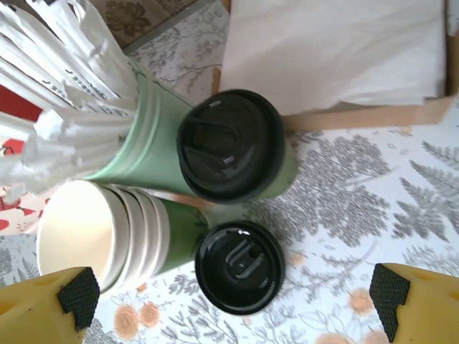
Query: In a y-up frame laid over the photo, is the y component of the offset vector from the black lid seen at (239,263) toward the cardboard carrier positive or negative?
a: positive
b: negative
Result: a: positive
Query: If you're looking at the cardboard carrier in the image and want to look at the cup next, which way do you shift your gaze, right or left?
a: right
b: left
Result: b: left
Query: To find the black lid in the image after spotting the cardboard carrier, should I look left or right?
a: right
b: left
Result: b: left
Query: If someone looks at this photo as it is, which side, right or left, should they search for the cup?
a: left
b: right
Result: a: left
